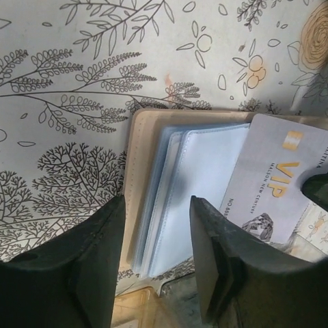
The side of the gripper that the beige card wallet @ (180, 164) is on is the right.
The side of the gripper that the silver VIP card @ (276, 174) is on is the right.
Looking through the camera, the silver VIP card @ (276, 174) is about 183 millimeters away.
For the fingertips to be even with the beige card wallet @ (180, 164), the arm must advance 15 millimeters.
